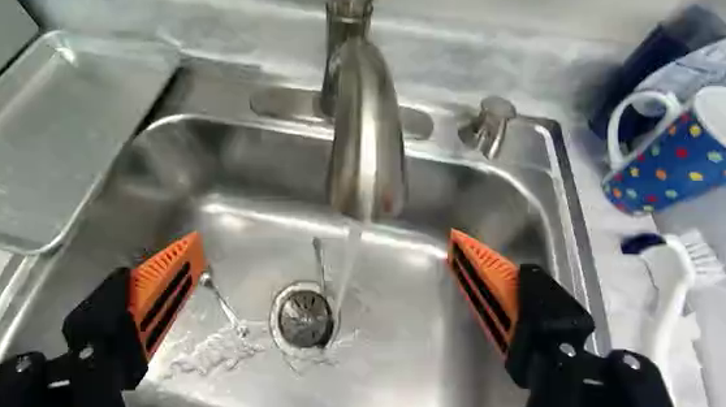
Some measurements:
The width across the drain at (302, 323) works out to 10.0cm.
